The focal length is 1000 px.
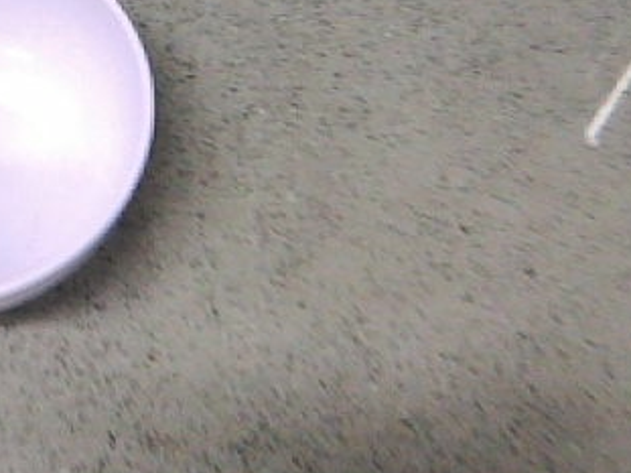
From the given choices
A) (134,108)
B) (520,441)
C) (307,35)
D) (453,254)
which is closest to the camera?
(134,108)

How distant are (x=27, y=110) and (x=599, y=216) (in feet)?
0.688

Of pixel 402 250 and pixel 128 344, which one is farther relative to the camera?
pixel 402 250

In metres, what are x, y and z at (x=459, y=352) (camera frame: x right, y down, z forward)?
(0.049, 0.040, 0.352)

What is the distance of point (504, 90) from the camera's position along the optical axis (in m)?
0.401

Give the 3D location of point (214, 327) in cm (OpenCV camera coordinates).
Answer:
(-3.5, 3.1, 34.2)

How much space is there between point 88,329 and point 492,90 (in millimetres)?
180

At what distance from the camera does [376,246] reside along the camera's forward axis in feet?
1.197

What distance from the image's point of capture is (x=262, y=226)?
36.2 cm

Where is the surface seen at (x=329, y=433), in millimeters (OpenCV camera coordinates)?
(5, 65, 333)

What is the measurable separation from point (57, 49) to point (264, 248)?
10.0cm

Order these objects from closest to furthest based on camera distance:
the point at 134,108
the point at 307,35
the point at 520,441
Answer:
the point at 134,108 < the point at 520,441 < the point at 307,35

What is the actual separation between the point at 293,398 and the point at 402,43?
5.96 inches

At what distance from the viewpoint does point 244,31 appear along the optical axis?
1.299 feet

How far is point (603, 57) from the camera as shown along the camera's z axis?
1.357 feet

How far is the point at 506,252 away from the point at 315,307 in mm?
73

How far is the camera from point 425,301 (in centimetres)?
35.8

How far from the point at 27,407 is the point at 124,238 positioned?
0.225ft

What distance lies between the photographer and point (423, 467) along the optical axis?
33.3 centimetres

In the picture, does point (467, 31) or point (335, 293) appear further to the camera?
point (467, 31)

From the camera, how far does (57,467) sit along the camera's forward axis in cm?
31.4

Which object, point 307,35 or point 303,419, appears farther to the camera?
point 307,35

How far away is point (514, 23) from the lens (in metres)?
0.415
